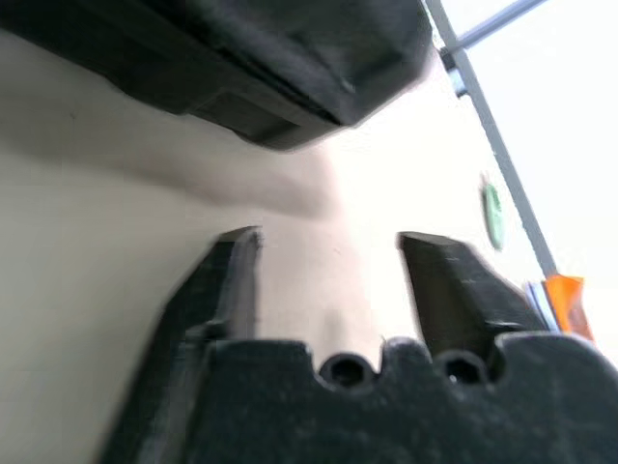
The distance between the lens and the spot at pixel (578, 406) is 5 centimeters.
The spot at pixel (506, 312) lies at roughly 7 centimeters from the camera.
distance from the spot at pixel (169, 187) to the spot at pixel (78, 449) is roughly 6 centimeters
The spot at pixel (416, 343) has a depth from the camera of 6 centimeters.
Taking depth into account, the spot at pixel (506, 312) and the spot at pixel (416, 343) are 2 centimeters apart.
In this image, the depth of the spot at pixel (311, 309) is roughly 13 centimeters.
The spot at pixel (258, 235) lies at a distance from the spot at pixel (311, 309) of about 3 centimeters.
